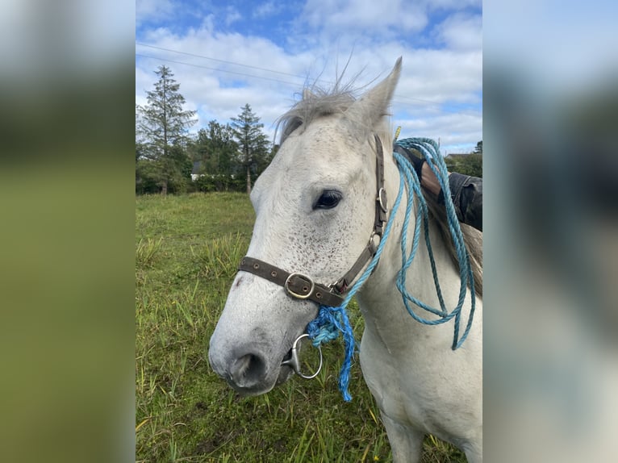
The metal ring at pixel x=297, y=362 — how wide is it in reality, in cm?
7.4 centimeters
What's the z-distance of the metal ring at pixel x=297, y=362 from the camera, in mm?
712 millimeters
